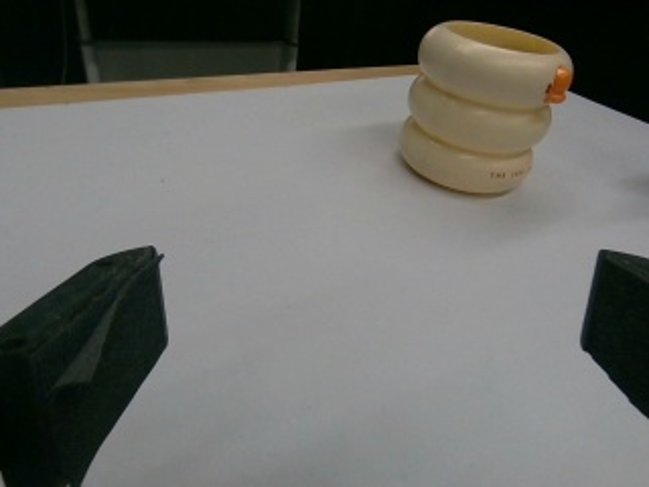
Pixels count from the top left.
> Please identify which of the surface at 86,386 and the pot at pixel 483,108 is nearest the camera.
The surface at 86,386
> Which object lies further away from the lens, the surface at 276,343 or the surface at 197,256?
The surface at 197,256
> Check if the surface at 347,435 is closer to camera than the surface at 483,250.
Yes
> What distance is there between the pot at pixel 483,108 and the surface at 483,250 in inches? Roughly is fine.
4 inches
> What's the range from the camera to the surface at 220,358 in inches? Roughly is fine.
7 inches
> What is the depth value of the surface at 303,364 in inches? Roughly is fine.
7 inches
> Can you measure the surface at 197,256 to the surface at 220,358 in inches? Roughly is fine.
3 inches
